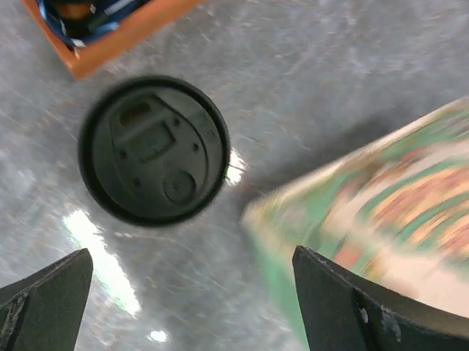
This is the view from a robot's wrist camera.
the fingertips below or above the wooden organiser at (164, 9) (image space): below
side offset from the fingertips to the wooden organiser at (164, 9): left 0.02 meters
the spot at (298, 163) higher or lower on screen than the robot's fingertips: higher
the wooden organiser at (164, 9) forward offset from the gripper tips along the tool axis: 0.18 meters
